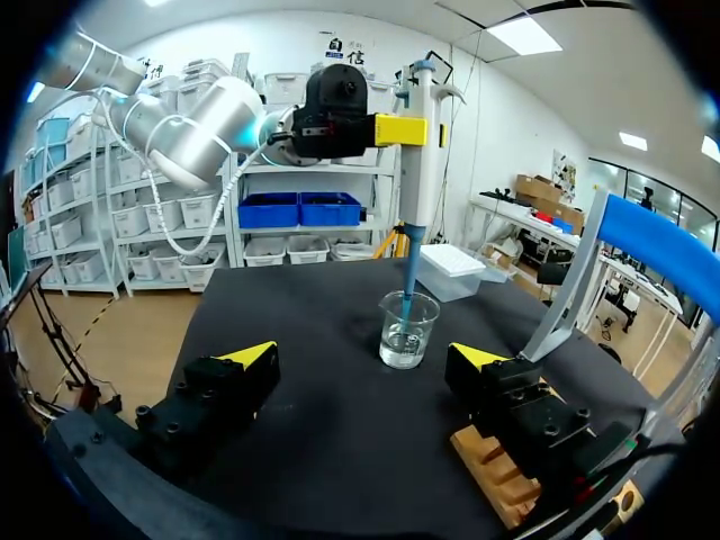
foreground pick, the spot at pixel (521, 117) vs the spot at pixel (194, 221): spot at pixel (194, 221)
the spot at pixel (388, 386) to the spot at pixel (290, 417) dist (m): 0.1
real distance the spot at pixel (218, 196) to the spot at pixel (291, 159) (m): 1.6
the spot at pixel (194, 221) to the spot at pixel (475, 240) straight line (m): 3.0
camera range gap the spot at pixel (218, 196) over the spot at pixel (291, 159) (m): 1.2
